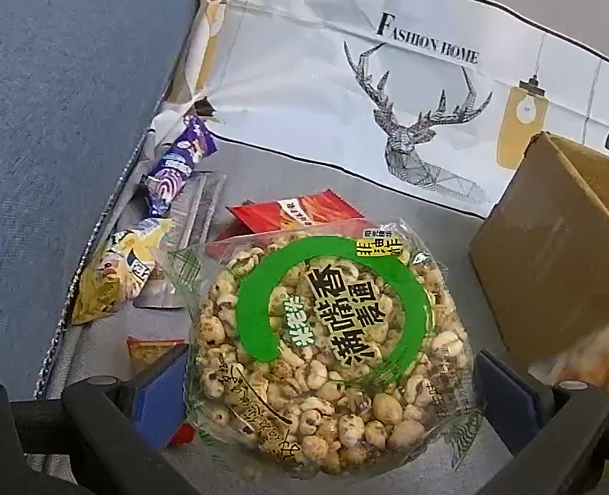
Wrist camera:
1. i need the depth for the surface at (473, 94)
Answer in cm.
Roughly 61.9 cm from the viewpoint.
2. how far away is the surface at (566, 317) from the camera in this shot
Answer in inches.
The camera is 12.6 in from the surface at (566, 317).
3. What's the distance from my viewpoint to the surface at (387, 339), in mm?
That's 138 mm.
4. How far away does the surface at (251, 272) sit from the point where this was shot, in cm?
Depth: 14.9 cm.
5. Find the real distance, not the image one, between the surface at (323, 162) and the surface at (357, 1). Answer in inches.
Straight line: 8.7 in.
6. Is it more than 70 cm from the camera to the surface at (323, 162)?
No
